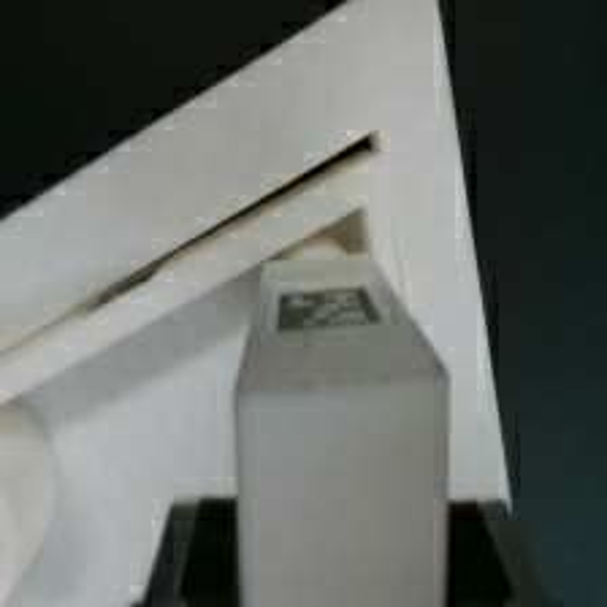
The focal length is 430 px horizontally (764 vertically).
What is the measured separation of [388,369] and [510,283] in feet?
0.334

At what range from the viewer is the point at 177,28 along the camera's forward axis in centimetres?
13.8

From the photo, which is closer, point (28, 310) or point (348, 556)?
point (348, 556)

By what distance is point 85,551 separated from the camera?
0.162 m

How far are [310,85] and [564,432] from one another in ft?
0.377

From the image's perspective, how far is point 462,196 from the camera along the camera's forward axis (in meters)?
0.114

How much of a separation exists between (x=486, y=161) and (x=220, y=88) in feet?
0.283

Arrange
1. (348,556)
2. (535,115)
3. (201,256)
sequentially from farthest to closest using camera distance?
(535,115), (201,256), (348,556)

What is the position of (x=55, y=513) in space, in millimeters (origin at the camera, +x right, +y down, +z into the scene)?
(-93, 45, 159)

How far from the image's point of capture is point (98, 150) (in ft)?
0.470

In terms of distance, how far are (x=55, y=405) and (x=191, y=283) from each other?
0.234ft

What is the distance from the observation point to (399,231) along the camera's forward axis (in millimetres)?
116

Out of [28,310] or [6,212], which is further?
[6,212]

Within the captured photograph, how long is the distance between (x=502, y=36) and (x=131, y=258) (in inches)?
4.68

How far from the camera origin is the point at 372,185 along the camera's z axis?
0.114 meters

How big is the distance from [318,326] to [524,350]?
0.341 ft

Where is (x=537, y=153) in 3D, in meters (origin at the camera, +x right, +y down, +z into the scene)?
(0.075, -0.027, 0.140)

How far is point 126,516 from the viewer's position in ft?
0.524

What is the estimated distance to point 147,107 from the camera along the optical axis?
0.141 m

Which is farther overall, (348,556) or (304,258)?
(304,258)

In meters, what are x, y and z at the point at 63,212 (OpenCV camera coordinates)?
(-0.068, -0.013, 0.119)

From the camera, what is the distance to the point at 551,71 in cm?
13.7

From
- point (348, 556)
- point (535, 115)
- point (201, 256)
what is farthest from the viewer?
point (535, 115)
